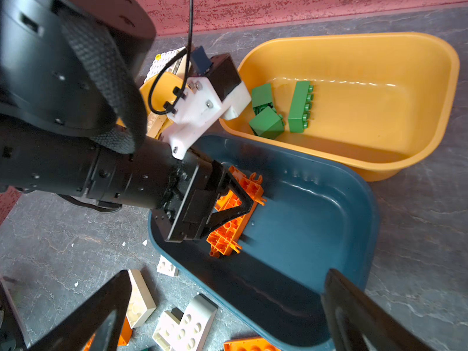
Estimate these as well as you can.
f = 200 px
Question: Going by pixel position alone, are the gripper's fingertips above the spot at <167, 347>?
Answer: yes

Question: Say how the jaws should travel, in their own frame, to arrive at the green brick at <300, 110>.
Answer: right: 10.4cm, up: 3.8cm and forward: 21.7cm

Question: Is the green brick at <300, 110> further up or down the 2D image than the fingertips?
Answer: up

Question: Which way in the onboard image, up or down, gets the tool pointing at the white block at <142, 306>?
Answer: down

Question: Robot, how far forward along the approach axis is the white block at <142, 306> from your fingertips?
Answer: 10.3cm

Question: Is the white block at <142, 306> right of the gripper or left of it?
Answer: left

